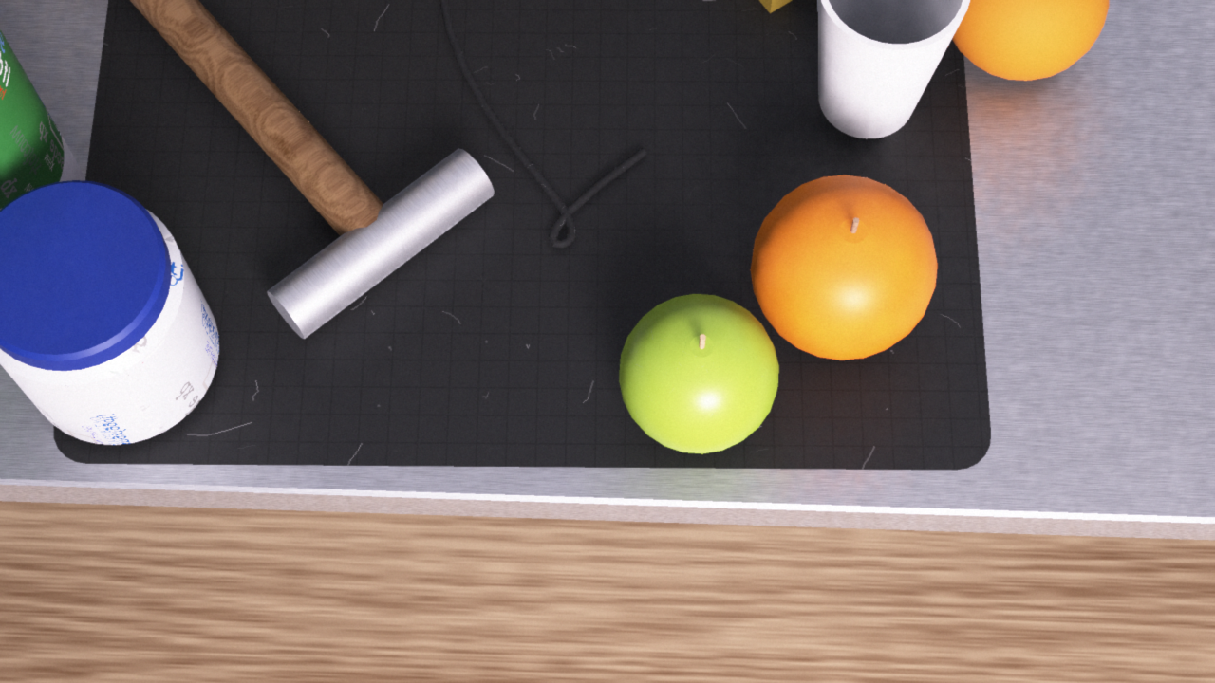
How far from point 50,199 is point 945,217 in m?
0.399

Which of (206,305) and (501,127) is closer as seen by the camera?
(206,305)

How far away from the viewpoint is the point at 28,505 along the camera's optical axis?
1487 millimetres

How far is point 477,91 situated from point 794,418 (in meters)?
0.219

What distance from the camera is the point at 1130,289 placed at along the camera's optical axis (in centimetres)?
85.1

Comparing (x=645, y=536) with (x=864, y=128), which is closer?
(x=864, y=128)

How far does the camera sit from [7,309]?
0.741 metres

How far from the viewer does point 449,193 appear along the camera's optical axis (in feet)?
2.766

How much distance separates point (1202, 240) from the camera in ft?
2.823

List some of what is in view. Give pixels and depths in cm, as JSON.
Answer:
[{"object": "cup", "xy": [875, 71], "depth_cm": 81.0}]

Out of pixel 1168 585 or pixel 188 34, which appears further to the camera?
pixel 1168 585

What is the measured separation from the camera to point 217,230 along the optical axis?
2.836 feet

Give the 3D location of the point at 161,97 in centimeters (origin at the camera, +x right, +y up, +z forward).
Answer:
(-21.4, 11.7, 89.1)

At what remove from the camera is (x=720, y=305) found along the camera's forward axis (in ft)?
2.583

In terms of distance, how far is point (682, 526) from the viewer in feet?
4.847

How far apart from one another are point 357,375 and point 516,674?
645 millimetres

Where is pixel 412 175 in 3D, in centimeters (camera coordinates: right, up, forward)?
(-9.2, 7.8, 87.5)

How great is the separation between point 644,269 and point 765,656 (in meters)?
0.653
